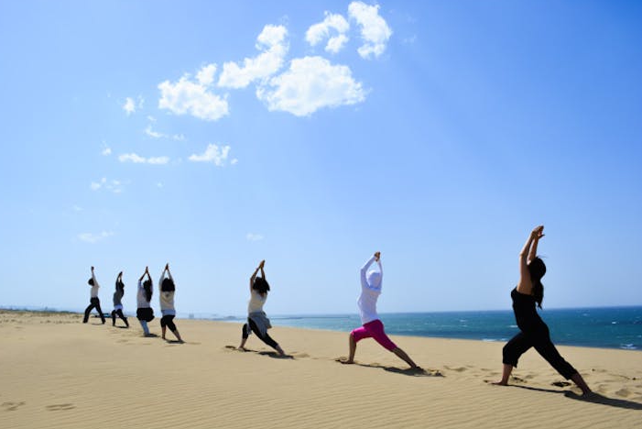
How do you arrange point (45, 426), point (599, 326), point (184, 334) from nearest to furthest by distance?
1. point (45, 426)
2. point (184, 334)
3. point (599, 326)

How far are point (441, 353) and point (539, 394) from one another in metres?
6.63

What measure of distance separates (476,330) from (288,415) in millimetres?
44348

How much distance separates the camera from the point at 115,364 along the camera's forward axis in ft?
27.6

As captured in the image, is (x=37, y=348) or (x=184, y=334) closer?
(x=37, y=348)

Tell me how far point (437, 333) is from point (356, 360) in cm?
3229

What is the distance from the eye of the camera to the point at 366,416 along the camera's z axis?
16.4 feet

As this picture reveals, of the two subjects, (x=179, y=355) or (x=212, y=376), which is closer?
(x=212, y=376)

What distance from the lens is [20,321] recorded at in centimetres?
2234

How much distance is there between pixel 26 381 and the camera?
6.89m

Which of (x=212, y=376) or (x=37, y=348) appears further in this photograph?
(x=37, y=348)

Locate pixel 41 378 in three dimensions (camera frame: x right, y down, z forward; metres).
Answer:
(-4.40, 2.58, 7.11)

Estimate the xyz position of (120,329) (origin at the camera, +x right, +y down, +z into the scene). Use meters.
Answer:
(-7.50, 4.32, 16.90)

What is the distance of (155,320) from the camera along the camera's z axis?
27340 mm

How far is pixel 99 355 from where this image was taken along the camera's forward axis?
31.5 feet

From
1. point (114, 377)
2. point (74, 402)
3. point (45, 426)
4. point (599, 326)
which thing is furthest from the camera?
point (599, 326)

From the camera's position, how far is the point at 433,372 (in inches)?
320

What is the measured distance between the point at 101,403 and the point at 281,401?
7.35ft

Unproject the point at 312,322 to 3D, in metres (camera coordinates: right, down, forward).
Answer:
(-1.43, 18.78, 78.73)

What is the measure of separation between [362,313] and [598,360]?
657 cm

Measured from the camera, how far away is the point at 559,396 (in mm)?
6013

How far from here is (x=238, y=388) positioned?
21.1 feet

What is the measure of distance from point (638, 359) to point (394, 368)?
7.15 meters
